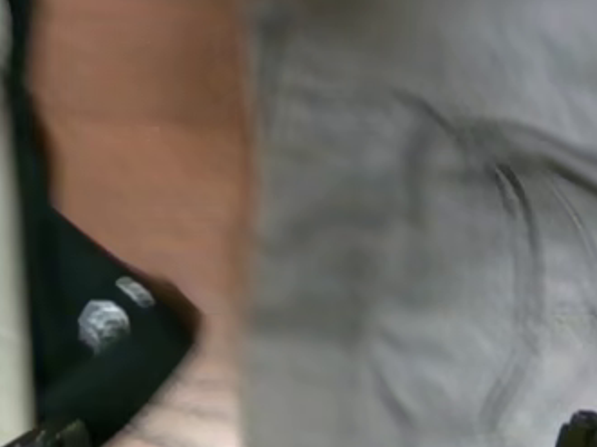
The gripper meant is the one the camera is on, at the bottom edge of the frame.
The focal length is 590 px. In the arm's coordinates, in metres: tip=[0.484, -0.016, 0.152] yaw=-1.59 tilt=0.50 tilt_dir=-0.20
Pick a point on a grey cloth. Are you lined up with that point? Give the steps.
Grey cloth: pixel (581, 227)
Spot straight below the gripper: (290, 335)
Error right in the image ≈ 0.115 m
Error up in the image ≈ 0.043 m
Image right, in the arm's axes = (cos(yaw), sin(yaw)) = (cos(-1.59), sin(-1.59)) = (-0.019, -1.000)
Image up, in the arm's axes = (-sin(yaw), cos(yaw)) = (1.000, -0.019)
Move = error right × image right + error up × image up = 0.115 × (-0.019, -1.000) + 0.043 × (1.000, -0.019) = (0.041, -0.116) m
New position = tip + move = (0.484, -0.016) + (0.041, -0.116) = (0.525, -0.132) m
Distance to move = √(0.041² + (-0.116)²) = 0.123 m
Lined up (within 0.02 m)? 0.123 ≥ 0.02, so no
